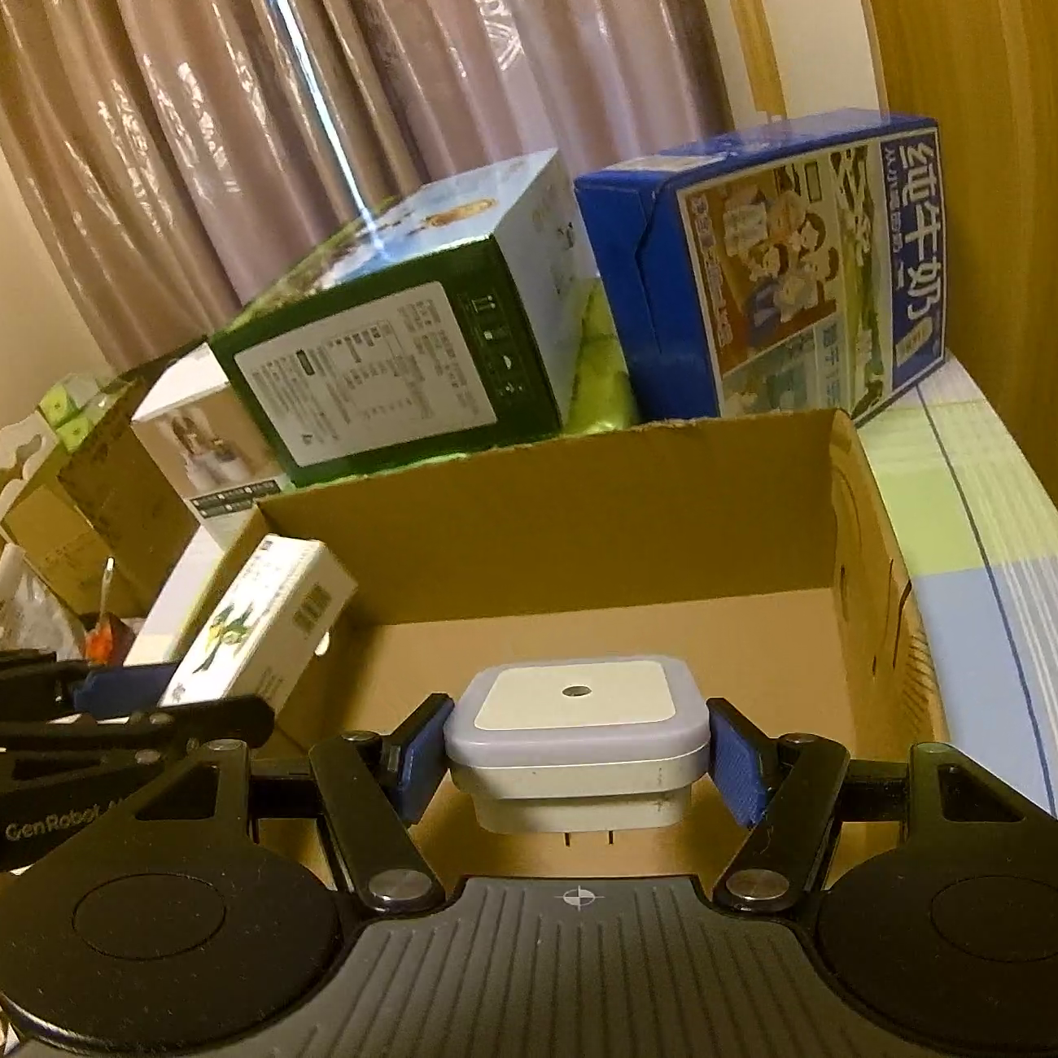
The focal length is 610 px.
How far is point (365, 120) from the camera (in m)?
0.975
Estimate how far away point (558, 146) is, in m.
1.026
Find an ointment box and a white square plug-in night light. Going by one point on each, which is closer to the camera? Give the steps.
Ointment box: at (259, 631), depth: about 18.8 cm
White square plug-in night light: at (576, 733), depth: about 11.6 cm
Depths: 11.6 < 18.8
Closer: white square plug-in night light
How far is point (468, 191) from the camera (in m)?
0.375
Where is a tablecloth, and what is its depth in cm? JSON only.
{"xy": [1010, 609], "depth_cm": 29.5}
